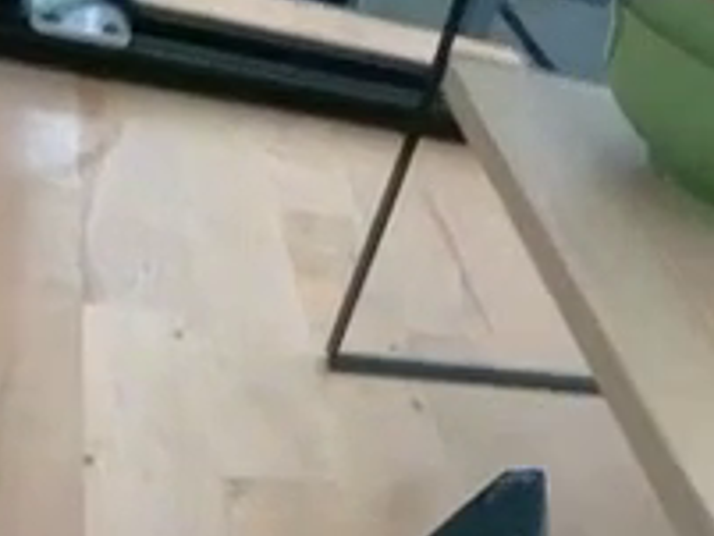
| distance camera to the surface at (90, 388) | 44.5 centimeters |
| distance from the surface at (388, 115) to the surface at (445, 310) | 18.7 centimeters |
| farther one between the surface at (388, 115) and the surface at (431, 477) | the surface at (388, 115) |
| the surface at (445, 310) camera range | 55.2 centimeters |
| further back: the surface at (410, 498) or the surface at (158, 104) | the surface at (158, 104) |
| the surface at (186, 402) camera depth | 45.3 centimeters |
